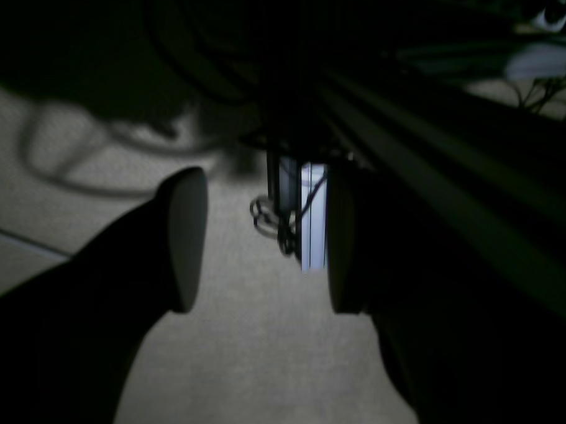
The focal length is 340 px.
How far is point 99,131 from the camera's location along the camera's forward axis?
1.939ft

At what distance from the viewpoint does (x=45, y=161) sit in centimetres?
61.1

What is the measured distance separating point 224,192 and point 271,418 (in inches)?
32.36

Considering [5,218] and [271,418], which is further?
[271,418]

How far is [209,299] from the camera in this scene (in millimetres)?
811

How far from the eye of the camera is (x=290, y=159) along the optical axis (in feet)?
1.780

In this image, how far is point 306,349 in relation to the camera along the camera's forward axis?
0.925 m

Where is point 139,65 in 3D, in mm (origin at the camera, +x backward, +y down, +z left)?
(-542, -237, 232)

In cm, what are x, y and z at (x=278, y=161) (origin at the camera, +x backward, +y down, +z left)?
(-56.5, -8.4, 0.8)

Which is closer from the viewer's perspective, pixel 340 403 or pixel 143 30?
pixel 143 30

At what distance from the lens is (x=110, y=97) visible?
1.852ft

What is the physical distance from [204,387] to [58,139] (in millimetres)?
776

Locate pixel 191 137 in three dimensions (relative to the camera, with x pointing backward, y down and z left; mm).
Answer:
(-611, -135, 167)

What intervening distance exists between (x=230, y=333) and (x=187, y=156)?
0.490 m

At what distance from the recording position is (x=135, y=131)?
1.956 ft

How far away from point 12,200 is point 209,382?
690 mm

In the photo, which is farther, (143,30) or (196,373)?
(196,373)

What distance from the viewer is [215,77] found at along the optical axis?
0.560m

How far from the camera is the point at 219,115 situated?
59.4cm

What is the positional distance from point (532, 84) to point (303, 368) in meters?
0.847

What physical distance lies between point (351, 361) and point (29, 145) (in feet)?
3.051
